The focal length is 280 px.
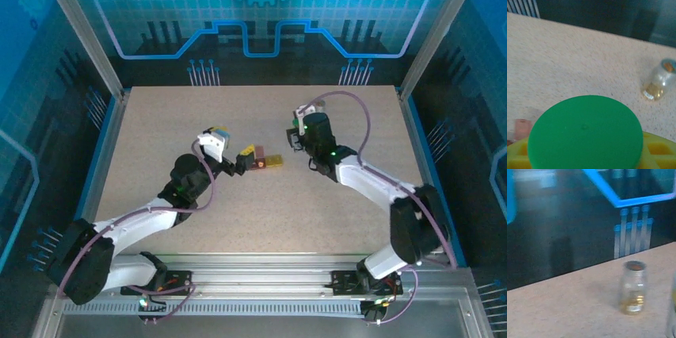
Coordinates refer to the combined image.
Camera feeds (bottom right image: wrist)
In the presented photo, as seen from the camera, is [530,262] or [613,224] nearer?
[530,262]

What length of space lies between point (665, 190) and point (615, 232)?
18.9 cm

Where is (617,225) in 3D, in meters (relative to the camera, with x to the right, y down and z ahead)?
(0.067, -0.070, 0.700)

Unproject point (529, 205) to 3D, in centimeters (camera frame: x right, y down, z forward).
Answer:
(-12.2, -9.4, 55.1)

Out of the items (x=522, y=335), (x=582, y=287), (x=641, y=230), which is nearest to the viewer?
(x=522, y=335)

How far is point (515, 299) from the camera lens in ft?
1.845

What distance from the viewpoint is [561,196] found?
58.3 cm

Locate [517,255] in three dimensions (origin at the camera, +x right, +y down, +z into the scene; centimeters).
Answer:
(-15.1, 0.4, 57.4)

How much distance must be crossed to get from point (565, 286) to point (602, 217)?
0.612 ft

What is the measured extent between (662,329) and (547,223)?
1.021 ft

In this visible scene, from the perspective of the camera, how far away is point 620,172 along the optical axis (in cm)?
64.6

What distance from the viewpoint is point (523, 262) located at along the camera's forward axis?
588 millimetres

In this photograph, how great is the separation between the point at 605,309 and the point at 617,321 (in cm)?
4.2

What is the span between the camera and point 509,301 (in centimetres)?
55.2

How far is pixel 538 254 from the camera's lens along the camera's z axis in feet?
1.968

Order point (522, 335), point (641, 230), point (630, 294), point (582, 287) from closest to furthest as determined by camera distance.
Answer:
point (522, 335), point (630, 294), point (582, 287), point (641, 230)

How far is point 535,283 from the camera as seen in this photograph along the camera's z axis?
2.026 feet

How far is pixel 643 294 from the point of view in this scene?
0.510 m

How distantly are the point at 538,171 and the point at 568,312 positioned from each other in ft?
0.904

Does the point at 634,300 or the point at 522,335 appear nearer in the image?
the point at 522,335

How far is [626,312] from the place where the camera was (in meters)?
0.520

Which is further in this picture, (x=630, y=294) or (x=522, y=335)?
(x=630, y=294)

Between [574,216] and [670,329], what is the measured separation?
378 mm
